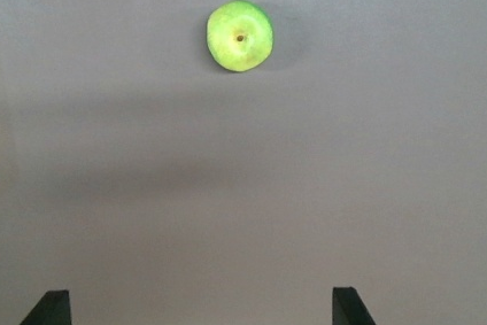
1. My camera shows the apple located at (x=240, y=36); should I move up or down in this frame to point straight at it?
Camera frame says up.
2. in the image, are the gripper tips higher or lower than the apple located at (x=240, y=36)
In the image, the gripper tips appear lower than the apple located at (x=240, y=36).
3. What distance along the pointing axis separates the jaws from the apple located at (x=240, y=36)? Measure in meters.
Something like 0.337 meters.
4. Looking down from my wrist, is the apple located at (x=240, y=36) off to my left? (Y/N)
N
